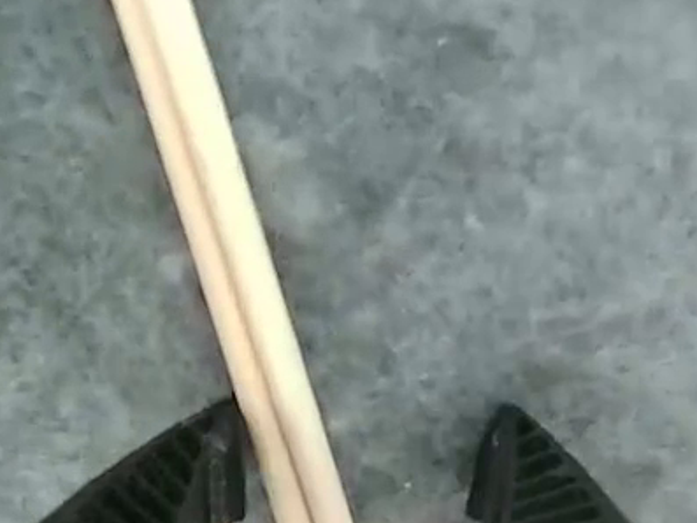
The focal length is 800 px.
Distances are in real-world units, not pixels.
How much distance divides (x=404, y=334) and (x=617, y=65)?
5.0 centimetres

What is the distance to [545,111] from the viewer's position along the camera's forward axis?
122 mm

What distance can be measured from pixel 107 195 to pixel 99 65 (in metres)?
0.019

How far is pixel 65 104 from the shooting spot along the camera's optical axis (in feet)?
0.376

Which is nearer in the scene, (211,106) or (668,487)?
(211,106)

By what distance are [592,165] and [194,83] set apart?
0.198 ft

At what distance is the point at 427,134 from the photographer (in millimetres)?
121

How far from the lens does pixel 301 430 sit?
4.98 inches

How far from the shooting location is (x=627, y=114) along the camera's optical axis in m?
0.123

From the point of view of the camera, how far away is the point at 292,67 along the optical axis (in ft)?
0.384

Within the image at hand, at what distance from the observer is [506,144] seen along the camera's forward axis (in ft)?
0.402

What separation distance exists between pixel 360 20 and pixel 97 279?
56 mm

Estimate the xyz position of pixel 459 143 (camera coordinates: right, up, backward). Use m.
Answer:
(0.016, 0.018, -0.122)

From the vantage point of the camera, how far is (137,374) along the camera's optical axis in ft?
0.417

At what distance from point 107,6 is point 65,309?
0.152 ft

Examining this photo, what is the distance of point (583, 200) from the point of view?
126mm

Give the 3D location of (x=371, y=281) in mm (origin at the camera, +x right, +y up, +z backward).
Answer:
(4, -3, -127)

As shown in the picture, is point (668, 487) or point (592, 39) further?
point (668, 487)

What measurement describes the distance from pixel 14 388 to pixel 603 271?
9.6 centimetres

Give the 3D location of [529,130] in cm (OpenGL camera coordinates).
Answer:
(2.7, 1.9, -12.2)
